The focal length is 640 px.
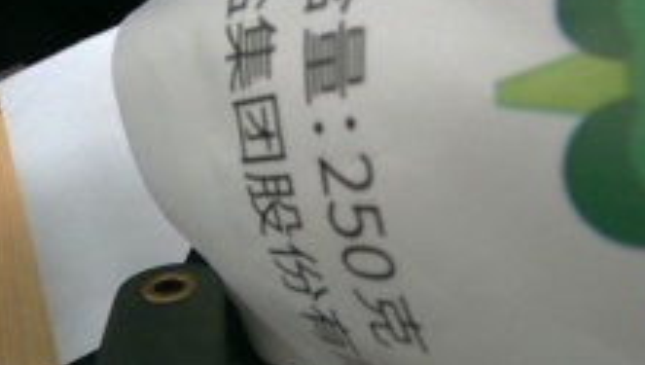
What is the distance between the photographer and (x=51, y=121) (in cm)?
32.3

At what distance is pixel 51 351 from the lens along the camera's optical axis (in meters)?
0.225

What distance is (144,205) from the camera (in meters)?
0.256

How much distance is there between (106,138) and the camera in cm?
29.8

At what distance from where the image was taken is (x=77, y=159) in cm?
29.2

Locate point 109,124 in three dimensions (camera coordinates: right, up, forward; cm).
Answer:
(-10.1, 2.8, 30.5)

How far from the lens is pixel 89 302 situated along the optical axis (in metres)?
0.230

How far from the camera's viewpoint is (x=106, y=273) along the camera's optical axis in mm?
237

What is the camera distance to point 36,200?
0.285 m

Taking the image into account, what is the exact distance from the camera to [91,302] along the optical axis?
9.06 inches

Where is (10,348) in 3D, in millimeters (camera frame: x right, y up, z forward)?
(-114, -60, 239)
